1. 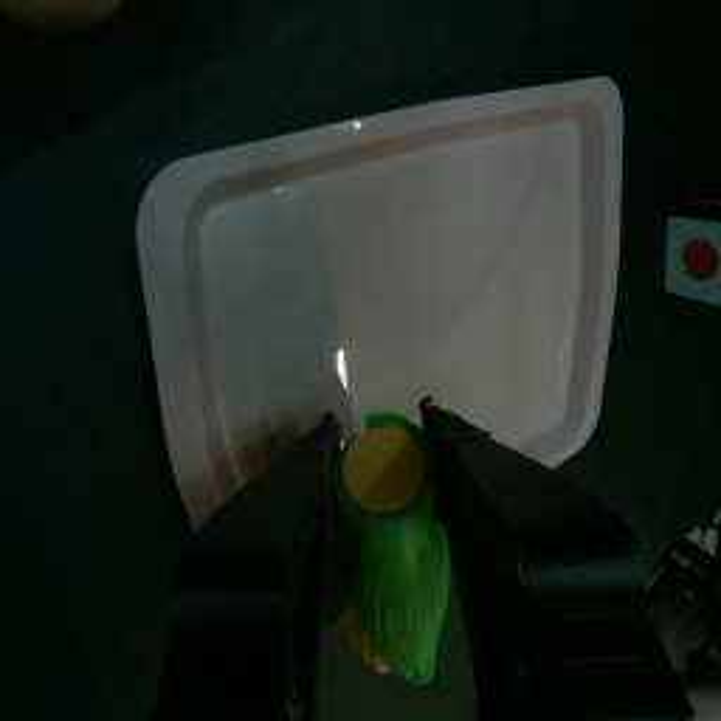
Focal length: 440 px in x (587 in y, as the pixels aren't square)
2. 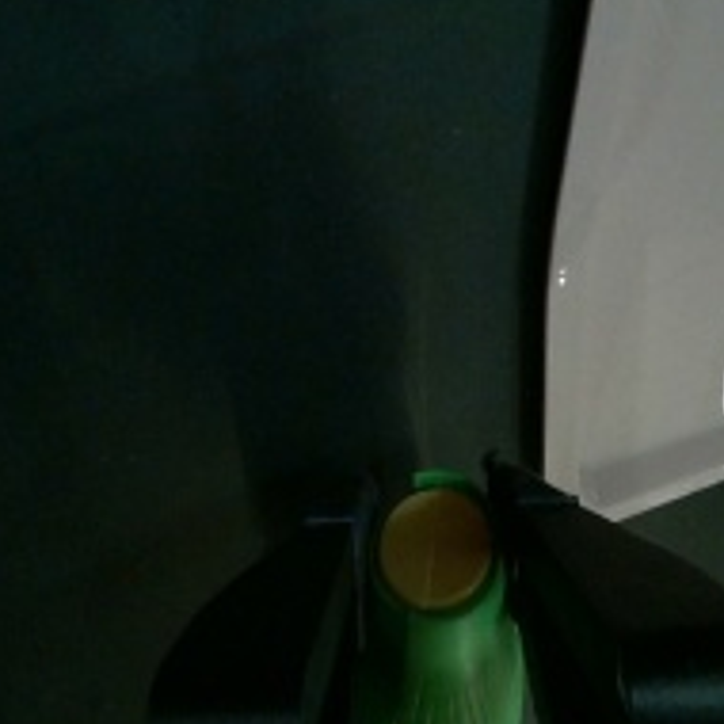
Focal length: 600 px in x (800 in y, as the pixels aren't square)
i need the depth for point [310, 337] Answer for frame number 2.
approx. 143 mm
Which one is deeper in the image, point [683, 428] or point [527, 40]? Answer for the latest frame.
point [683, 428]
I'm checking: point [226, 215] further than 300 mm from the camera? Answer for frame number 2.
no
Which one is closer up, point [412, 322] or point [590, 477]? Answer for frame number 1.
point [412, 322]
